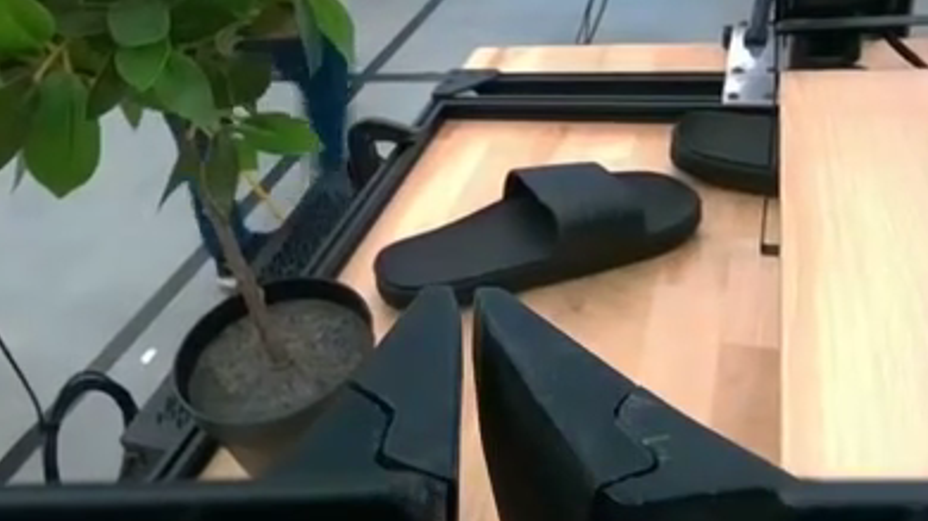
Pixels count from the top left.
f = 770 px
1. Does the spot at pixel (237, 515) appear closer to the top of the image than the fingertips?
no
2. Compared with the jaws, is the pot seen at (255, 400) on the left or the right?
left
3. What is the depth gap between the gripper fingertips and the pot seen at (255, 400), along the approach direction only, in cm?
26.7 centimeters
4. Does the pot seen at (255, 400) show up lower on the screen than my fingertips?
yes
